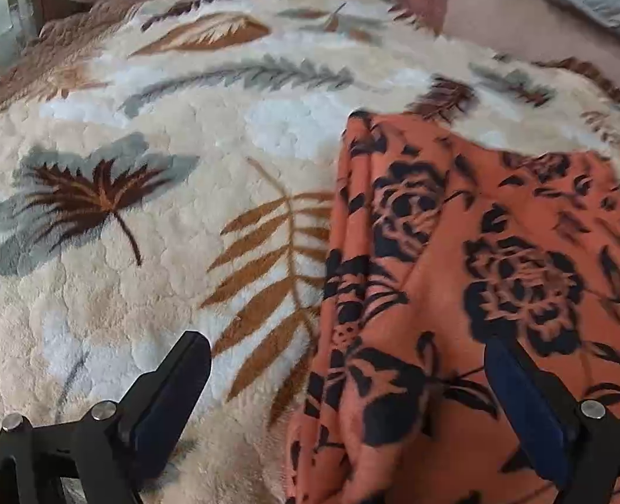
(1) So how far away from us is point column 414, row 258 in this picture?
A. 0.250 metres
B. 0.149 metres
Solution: B.
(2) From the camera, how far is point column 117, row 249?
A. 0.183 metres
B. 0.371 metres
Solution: A.
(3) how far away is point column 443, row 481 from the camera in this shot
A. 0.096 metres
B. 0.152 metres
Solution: A.
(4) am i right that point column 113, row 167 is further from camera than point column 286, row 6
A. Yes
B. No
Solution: B.
